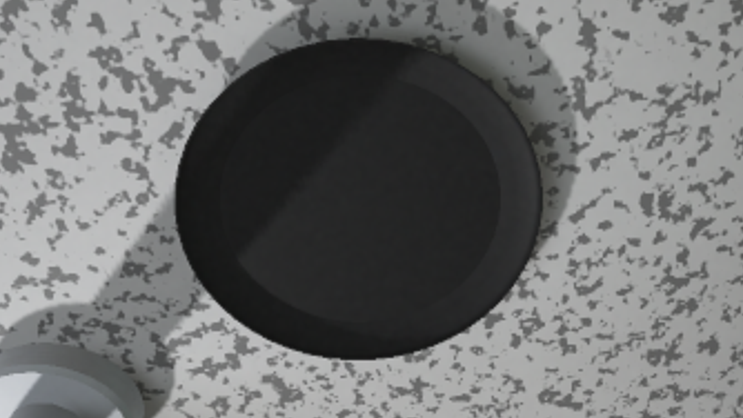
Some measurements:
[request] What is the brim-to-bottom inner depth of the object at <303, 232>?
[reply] 1.0 cm.
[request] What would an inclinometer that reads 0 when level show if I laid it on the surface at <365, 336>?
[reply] 21 degrees.
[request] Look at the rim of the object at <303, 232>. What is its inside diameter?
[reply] 17.4 cm.
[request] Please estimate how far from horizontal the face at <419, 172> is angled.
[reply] 0 degrees.
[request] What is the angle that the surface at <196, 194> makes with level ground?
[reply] 24 degrees.
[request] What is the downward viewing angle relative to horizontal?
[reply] 62 degrees.
